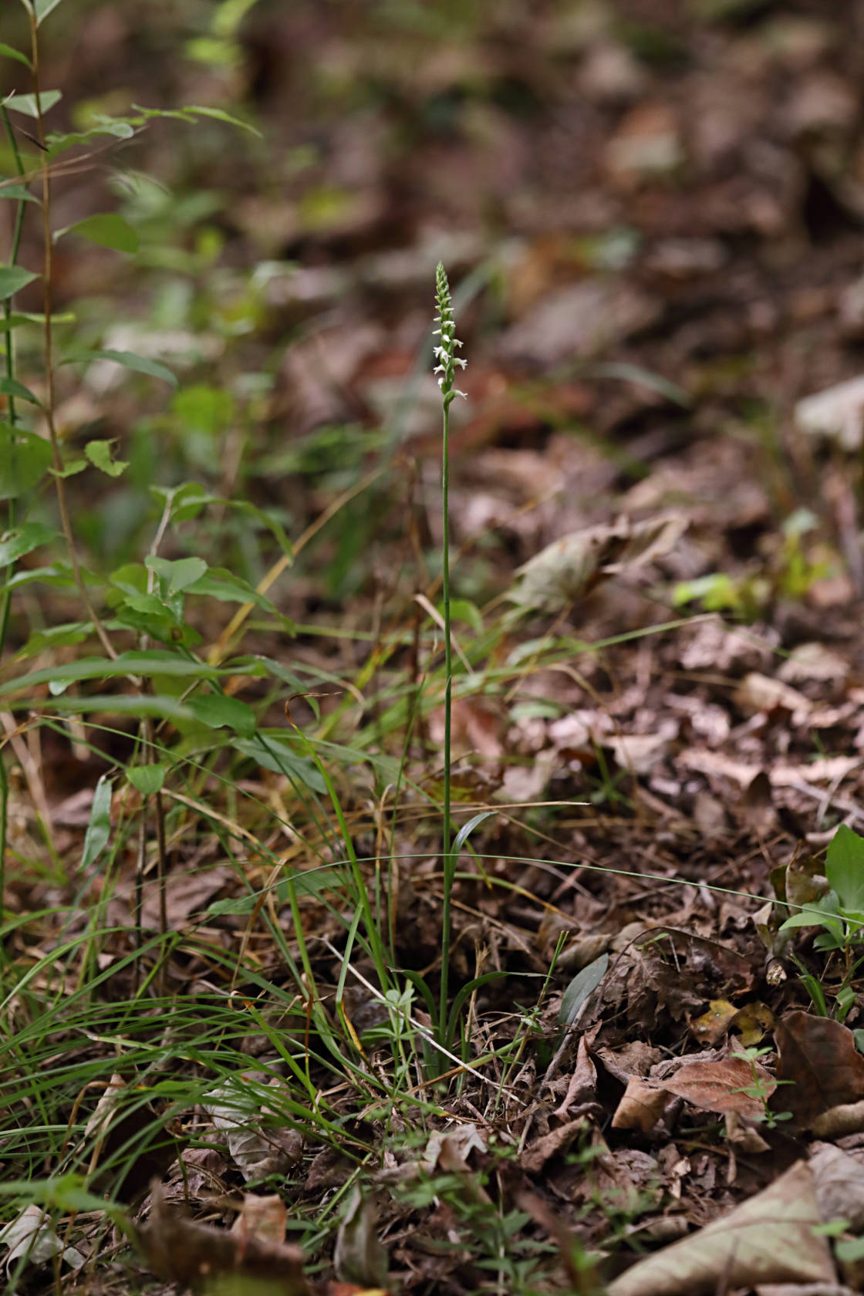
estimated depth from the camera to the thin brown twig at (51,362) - 54.9 cm
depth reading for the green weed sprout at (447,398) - 44.8 cm
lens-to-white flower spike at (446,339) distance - 46.2 cm
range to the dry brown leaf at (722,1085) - 49.0 cm
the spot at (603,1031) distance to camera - 52.8 cm
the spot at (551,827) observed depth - 64.6 cm
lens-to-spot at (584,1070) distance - 50.5 cm
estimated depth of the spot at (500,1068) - 51.9 cm
